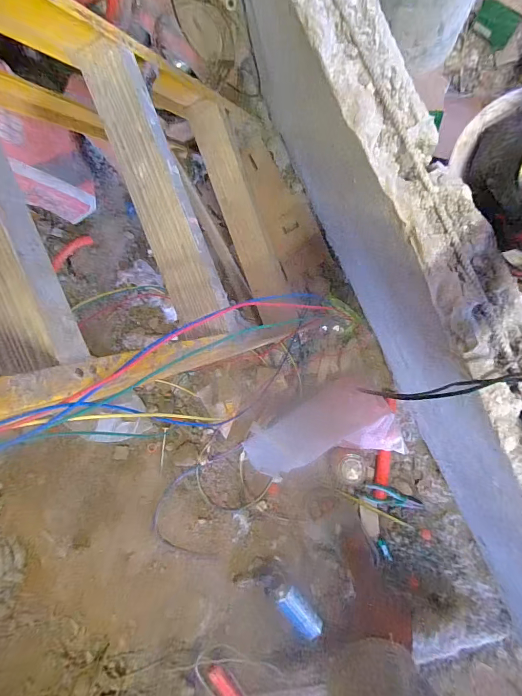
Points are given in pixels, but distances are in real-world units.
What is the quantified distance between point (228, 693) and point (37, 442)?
91.6cm

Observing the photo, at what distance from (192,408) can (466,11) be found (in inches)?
44.68

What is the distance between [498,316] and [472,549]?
2.562 ft

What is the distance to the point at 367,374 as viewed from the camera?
1.094 m

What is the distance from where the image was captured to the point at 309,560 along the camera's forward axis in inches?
44.61

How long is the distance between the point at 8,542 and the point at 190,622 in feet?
2.096

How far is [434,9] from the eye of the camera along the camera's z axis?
0.731 meters

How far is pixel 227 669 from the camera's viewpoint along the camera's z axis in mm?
1113

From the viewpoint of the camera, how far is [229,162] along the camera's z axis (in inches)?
34.60

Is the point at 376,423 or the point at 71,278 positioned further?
the point at 71,278

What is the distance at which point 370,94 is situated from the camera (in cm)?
55.4

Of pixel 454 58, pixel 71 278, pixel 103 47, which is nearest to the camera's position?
pixel 103 47

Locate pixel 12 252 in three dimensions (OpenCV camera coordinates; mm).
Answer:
(-218, -84, 335)

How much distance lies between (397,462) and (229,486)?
50.5 cm

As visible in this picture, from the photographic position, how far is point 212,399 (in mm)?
1163

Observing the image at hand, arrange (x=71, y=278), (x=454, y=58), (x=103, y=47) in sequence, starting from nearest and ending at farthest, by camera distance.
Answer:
(x=103, y=47), (x=454, y=58), (x=71, y=278)

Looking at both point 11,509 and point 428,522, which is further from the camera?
point 11,509

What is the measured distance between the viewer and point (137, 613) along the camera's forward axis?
1150 mm

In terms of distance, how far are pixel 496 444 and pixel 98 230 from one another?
1.160 m

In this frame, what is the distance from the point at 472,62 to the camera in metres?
0.949

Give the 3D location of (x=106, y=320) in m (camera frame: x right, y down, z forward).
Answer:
(-0.478, -0.085, 1.177)

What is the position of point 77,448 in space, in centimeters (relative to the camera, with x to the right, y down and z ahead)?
(-53.8, 29.7, 111.8)

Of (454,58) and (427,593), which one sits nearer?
(454,58)
